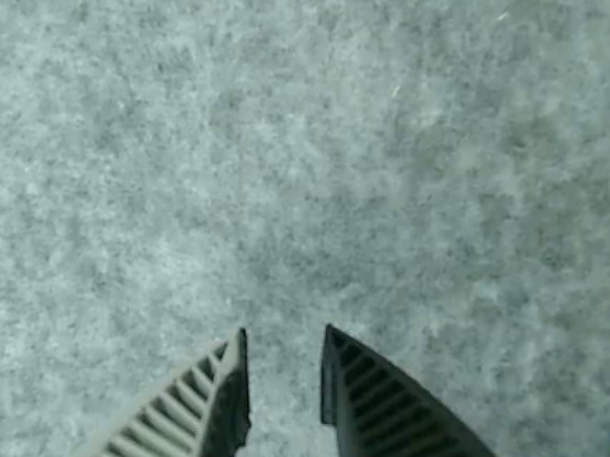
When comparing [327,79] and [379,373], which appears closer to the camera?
[379,373]

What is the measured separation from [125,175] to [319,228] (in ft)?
0.15

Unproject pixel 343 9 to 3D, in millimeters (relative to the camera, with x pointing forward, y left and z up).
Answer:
(141, -8, 46)

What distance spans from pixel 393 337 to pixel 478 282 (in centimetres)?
2.2

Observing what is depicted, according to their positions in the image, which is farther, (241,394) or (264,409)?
(264,409)

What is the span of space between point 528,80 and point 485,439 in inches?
3.05

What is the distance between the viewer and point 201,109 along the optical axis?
0.14 metres

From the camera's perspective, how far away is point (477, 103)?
5.47 inches

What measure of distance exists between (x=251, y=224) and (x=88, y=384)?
5.2 centimetres

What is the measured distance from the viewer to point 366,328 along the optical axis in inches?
5.54

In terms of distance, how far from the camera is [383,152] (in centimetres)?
14.0

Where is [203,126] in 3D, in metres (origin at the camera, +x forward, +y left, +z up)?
(0.144, 0.022, 0.022)

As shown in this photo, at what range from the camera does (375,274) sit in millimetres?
141

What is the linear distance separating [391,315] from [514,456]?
0.04m

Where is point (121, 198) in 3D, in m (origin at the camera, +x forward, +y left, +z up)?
(0.145, 0.041, 0.007)

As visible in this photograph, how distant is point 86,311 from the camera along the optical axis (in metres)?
0.15

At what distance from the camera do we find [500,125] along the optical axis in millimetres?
138

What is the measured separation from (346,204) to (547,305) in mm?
48

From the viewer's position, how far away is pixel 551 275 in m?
0.14

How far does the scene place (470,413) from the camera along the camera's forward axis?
139mm
